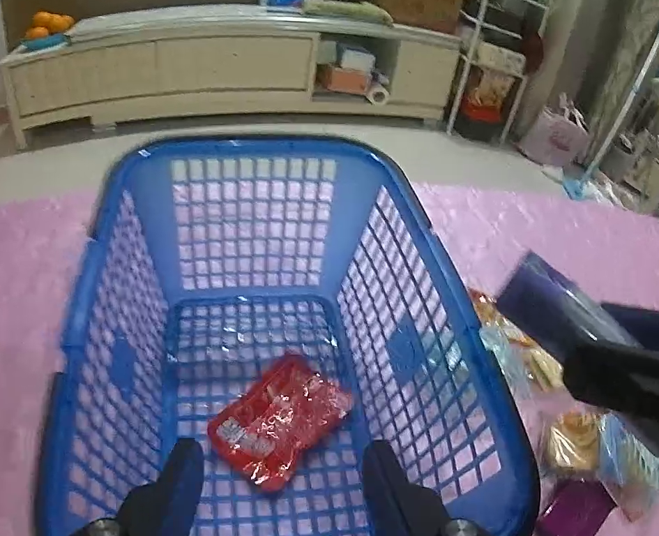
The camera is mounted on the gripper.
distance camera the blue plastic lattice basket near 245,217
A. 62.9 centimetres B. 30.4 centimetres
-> B
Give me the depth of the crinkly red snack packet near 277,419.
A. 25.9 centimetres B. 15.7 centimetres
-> A
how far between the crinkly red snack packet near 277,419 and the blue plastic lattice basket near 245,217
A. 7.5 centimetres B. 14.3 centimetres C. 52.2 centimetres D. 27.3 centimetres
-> B
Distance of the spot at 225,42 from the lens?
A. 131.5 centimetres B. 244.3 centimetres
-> A
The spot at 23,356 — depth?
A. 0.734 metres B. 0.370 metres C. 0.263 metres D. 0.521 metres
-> C
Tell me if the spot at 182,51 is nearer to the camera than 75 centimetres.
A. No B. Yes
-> A
